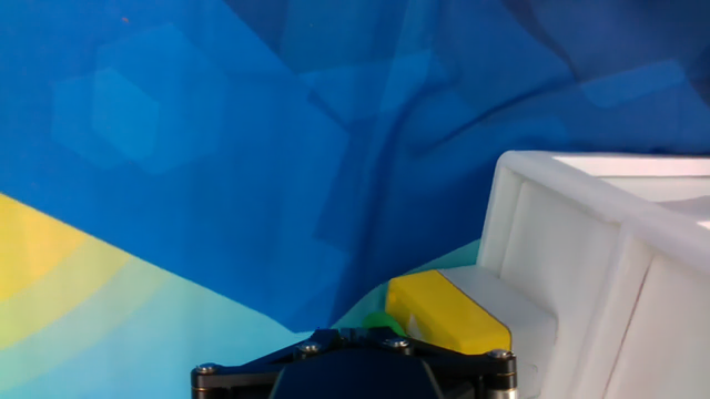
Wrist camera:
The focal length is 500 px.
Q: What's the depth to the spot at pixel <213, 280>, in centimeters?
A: About 27.4 centimeters.
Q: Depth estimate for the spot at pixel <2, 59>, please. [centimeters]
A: About 20.5 centimeters.
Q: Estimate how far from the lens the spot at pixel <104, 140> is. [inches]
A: About 9.0 inches.
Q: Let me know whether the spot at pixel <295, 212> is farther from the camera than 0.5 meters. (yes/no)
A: No.
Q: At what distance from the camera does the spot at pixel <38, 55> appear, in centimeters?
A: About 20.8 centimeters.
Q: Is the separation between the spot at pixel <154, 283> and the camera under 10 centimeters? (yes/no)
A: No.
